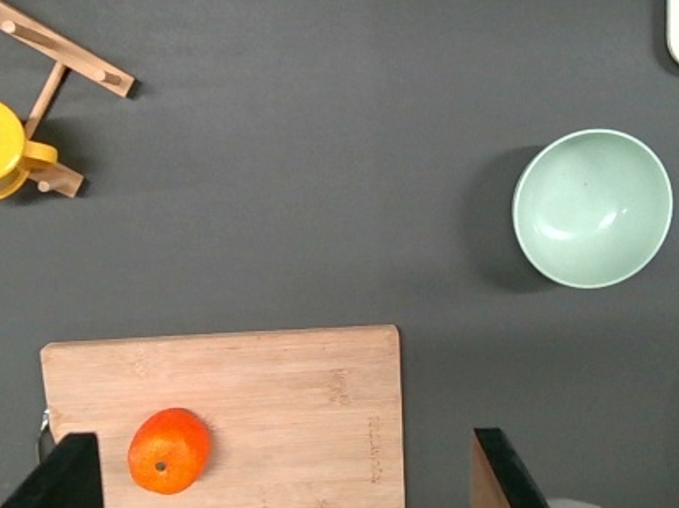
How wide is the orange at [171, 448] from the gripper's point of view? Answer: ~7.0 cm
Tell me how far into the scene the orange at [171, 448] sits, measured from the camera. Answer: ~54.5 cm
